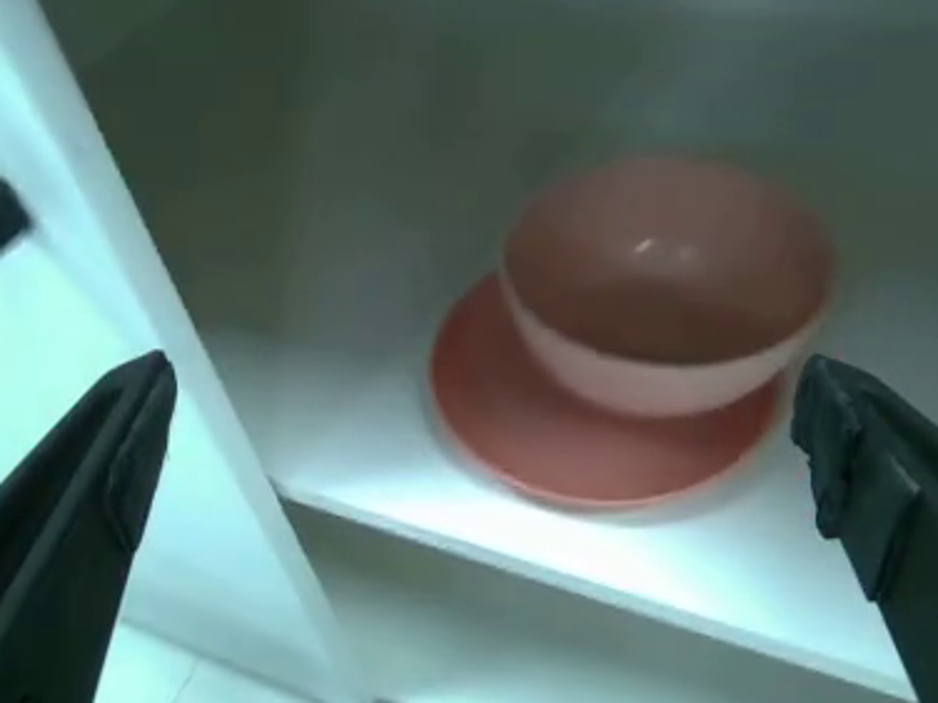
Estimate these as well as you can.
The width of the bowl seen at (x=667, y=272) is 13 cm.
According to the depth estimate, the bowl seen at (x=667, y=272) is 39 cm from the camera.
